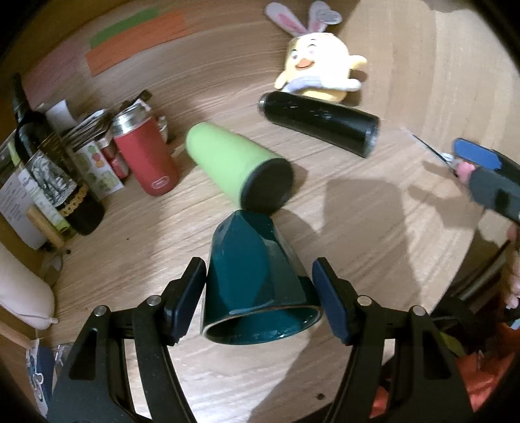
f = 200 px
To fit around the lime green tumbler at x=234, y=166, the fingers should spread 6 centimeters.
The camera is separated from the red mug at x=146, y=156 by 22 centimeters.
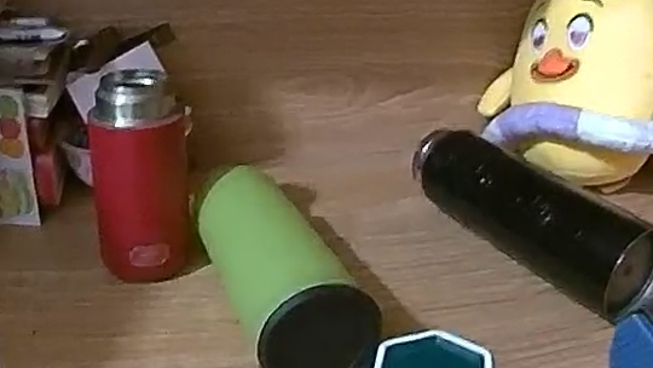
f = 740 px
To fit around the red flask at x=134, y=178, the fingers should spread 6 centimeters.
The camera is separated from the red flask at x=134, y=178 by 44 centimeters.
